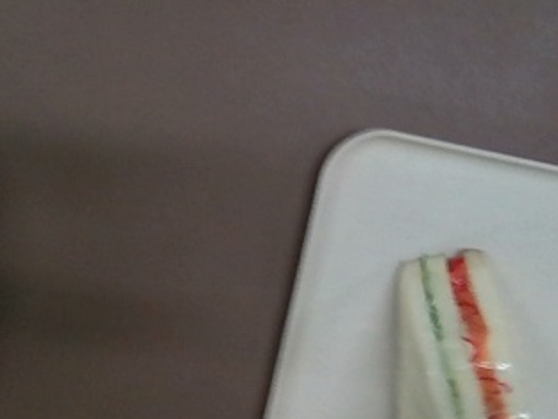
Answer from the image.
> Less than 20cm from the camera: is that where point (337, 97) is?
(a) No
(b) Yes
a
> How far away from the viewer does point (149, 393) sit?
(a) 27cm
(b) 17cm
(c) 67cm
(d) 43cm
d
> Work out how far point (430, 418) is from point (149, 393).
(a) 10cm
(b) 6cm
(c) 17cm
c
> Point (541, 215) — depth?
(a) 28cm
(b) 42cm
b
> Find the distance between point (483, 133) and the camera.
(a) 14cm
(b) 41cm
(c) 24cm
b
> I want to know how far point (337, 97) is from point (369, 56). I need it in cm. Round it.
3cm
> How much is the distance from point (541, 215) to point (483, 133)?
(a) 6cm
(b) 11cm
a
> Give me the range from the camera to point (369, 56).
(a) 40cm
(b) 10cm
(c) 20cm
a
